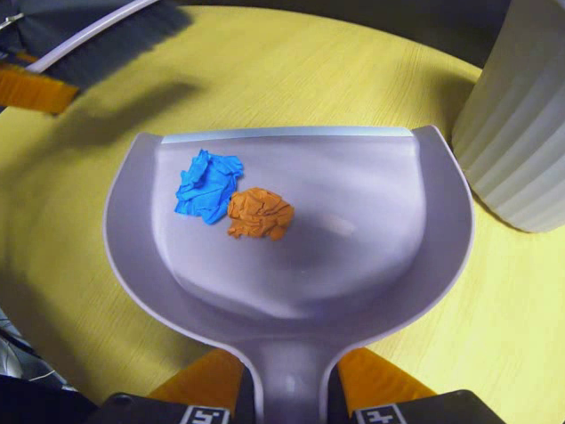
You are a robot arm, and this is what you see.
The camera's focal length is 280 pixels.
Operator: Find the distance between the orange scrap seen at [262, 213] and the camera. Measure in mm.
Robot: 176 mm.
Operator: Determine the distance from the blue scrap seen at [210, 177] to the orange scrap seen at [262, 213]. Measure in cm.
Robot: 4.3 cm.
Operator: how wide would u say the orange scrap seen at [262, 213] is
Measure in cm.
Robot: 4.1 cm.
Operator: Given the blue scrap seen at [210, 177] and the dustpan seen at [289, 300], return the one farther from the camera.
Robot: The blue scrap.
